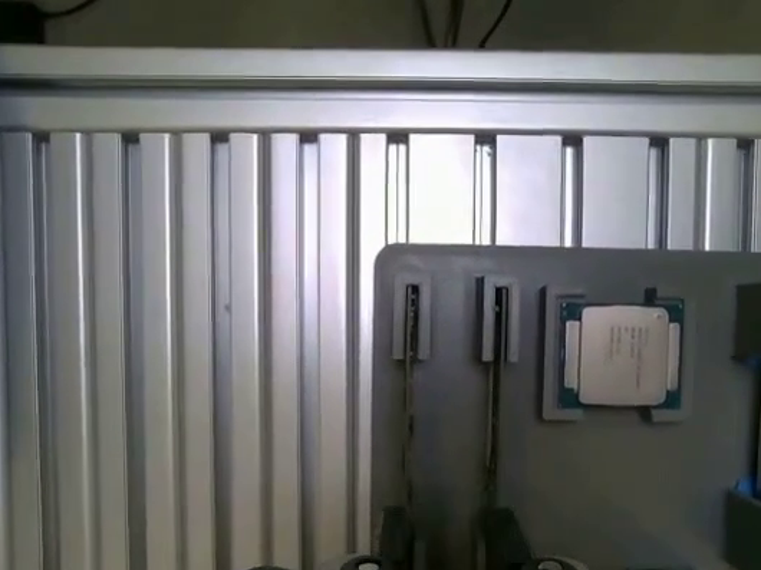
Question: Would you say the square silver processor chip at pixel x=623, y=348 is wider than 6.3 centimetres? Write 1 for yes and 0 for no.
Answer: 0

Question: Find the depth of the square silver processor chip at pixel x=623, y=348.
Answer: Measured from the camera, the square silver processor chip at pixel x=623, y=348 is 23.7 centimetres away.

